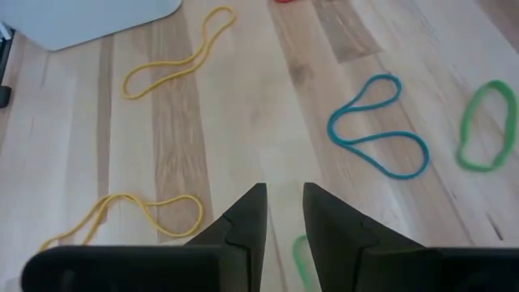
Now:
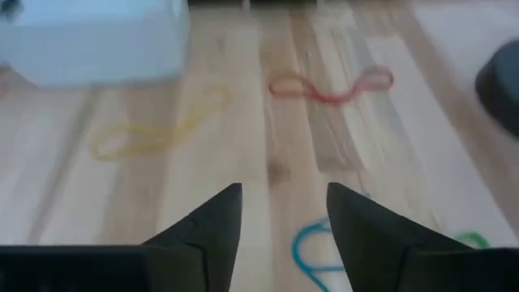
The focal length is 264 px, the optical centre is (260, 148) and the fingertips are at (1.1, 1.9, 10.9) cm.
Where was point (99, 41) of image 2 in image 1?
out of view
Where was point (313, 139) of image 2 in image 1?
[327, 35]
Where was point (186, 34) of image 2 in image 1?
out of view
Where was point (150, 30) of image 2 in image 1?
out of view
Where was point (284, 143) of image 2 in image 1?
[300, 46]
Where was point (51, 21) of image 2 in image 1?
out of view
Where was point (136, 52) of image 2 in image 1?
out of view
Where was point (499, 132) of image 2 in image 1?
out of view
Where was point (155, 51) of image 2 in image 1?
out of view
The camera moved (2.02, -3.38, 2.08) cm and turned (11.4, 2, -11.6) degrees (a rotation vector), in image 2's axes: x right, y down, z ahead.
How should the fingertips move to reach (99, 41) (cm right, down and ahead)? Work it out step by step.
Match in image 1: out of view, so can't triangulate
Depth ≈ 24.6 cm
Right of the camera ≈ -15.2 cm
Down from the camera ≈ -10.0 cm
From the fingertips = (right, down, depth) − fingertips = (-15.2, -10.0, 24.6) − (1.1, 1.9, 10.9) = (-16.3, -11.9, 13.7) cm
If I closed now, would that point be between the fingertips? no
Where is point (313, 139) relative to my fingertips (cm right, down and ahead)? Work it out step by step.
Match in image 1: (327, 35)
Lens distortion: small
Corrected for the turn = (327, 35) rotated by (-11.4, -2, 11.6) degrees = (329, 107)
Disparity in y = 107 − 139 = -32 px
Pixels from centre = 107 − 148 = -41 px
Depth = (focal length × move down − pixels from centre × move ahead) ÷ disparity = (264 × (-3.38) − (-41) × 2.08) ÷ (-32) = (-892.32 − (-85.28)) ÷ (-32) = -807.04 ÷ (-32) = 25.2 cm
Right of the camera = (x − centre x) × depth ÷ focal length = (313 − 260) × 25.2 ÷ 264 = 5.1 cm
Down from the camera = (y − centre y) × depth ÷ focal length = (139 − 148) × 25.2 ÷ 264 = -0.9 cm
From the fingertips = (right, down, depth) − fingertips = (5.1, -0.9, 25.2) − (1.1, 1.9, 10.9) = (4.0, -2.8, 14.3) cm
If I closed now, would that point be between the fingertips? no
